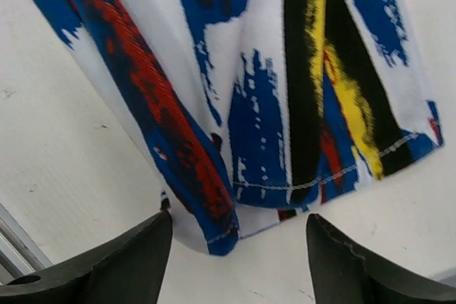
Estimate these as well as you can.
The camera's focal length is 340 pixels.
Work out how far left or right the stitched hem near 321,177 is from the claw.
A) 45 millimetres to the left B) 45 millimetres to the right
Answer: B
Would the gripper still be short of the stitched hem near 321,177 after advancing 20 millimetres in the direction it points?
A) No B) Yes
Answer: B
